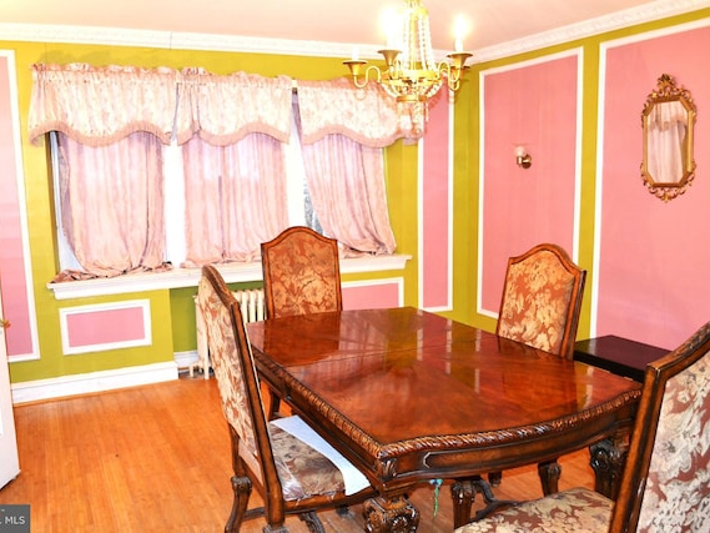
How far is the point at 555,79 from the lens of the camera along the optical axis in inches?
188

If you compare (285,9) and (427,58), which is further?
(285,9)

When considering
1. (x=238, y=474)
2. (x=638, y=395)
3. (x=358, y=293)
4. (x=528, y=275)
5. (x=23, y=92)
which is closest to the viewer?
(x=638, y=395)

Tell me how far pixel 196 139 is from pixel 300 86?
87 centimetres

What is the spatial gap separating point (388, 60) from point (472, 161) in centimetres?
343

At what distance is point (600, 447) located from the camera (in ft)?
7.47

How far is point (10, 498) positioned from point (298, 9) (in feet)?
9.91

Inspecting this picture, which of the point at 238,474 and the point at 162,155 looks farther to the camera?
the point at 162,155

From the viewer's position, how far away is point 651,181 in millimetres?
4068

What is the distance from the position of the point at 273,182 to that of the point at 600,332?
2.63 metres

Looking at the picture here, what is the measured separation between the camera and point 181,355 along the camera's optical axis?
5043 mm

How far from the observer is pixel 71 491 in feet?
10.4

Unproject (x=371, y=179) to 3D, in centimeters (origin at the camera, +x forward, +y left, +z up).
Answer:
(540, -13, 71)

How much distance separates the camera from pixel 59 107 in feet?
14.0

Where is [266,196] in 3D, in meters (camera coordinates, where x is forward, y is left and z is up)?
(5.11, 0.69, 0.54)

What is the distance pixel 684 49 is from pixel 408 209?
2373 millimetres

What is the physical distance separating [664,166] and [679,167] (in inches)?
4.2

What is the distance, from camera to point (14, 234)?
4.34 m

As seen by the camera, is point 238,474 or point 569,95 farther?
point 569,95

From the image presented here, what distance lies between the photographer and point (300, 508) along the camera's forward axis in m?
2.17

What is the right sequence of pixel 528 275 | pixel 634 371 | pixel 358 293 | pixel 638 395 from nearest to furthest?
pixel 638 395, pixel 528 275, pixel 634 371, pixel 358 293

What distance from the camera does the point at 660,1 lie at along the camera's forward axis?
3.86m

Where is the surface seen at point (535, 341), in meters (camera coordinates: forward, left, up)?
(2.94, -0.80, -0.33)
